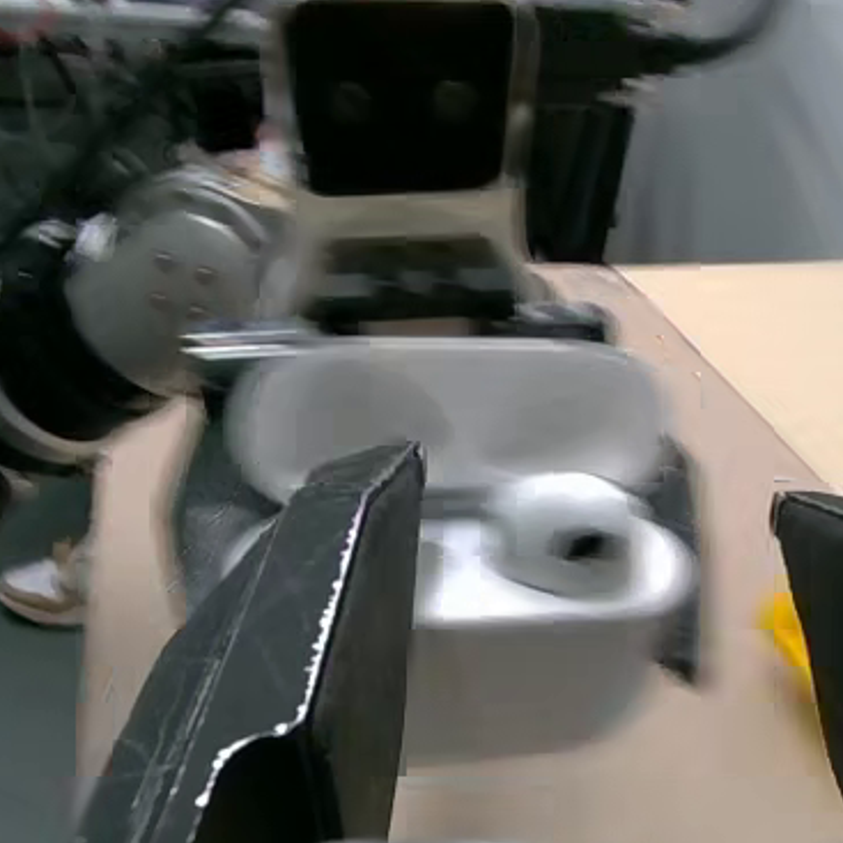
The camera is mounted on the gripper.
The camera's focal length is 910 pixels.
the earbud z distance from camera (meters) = 0.11
